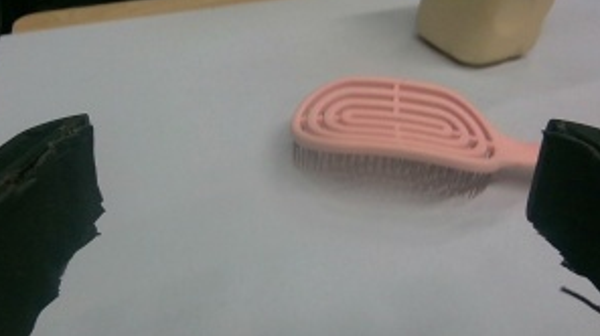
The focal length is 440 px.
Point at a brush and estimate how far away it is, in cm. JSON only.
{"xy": [392, 130], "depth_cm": 24.1}
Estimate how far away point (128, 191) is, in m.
0.249
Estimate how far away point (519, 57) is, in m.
0.379
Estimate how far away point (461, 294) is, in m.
0.200
